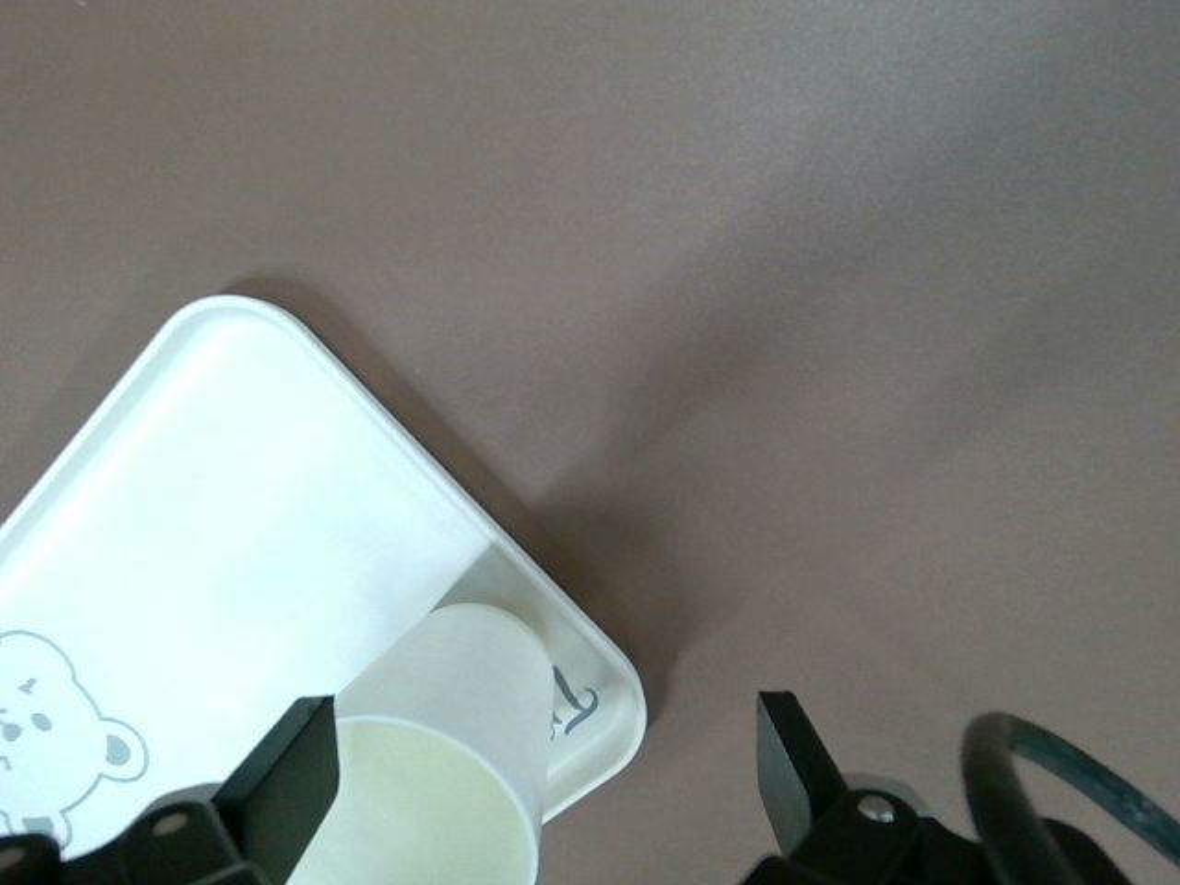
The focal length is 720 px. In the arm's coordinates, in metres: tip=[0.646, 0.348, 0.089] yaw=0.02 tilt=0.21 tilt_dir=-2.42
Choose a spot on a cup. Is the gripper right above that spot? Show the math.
Cup: at (445, 719)
Spot straight below the gripper: (601, 554)
Gap right in the picture ≈ -0.027 m
Gap up in the picture ≈ -0.009 m
Picture right, in the arm's axes = (cos(yaw), sin(yaw)) = (cos(0.02), sin(0.02)) = (1.000, 0.020)
Picture up, in the arm's axes = (-sin(yaw), cos(yaw)) = (-0.020, 1.000)
Move = gap right · picture right + gap up · picture up = -0.027 · (1.000, 0.020) + (-0.009) · (-0.020, 1.000) = (-0.027, -0.010) m
Goal = tip + move = (0.646, 0.348) + (-0.027, -0.010) = (0.619, 0.338) m
Length of the move = √((-0.027)² + (-0.010)²) = 0.029 m
Lined up (within 0.02 m)? 0.029 ≥ 0.02, so no
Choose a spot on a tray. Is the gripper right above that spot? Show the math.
Tray: at (240, 530)
Spot straight below the gripper: (601, 554)
Gap right in the picture ≈ -0.133 m
Gap up in the picture ≈ 0.007 m
Picture right, in the arm's axes = (cos(yaw), sin(yaw)) = (cos(0.02), sin(0.02)) = (1.000, 0.020)
Picture up, in the arm's axes = (-sin(yaw), cos(yaw)) = (-0.020, 1.000)
Move = gap right · picture right + gap up · picture up = -0.133 · (1.000, 0.020) + 0.007 · (-0.020, 1.000) = (-0.133, 0.004) m
Goal = tip + move = (0.646, 0.348) + (-0.133, 0.004) = (0.513, 0.352) m
Length of the move = √((-0.133)² + 0.004²) = 0.133 m
Lined up (within 0.02 m)? 0.133 ≥ 0.02, so no
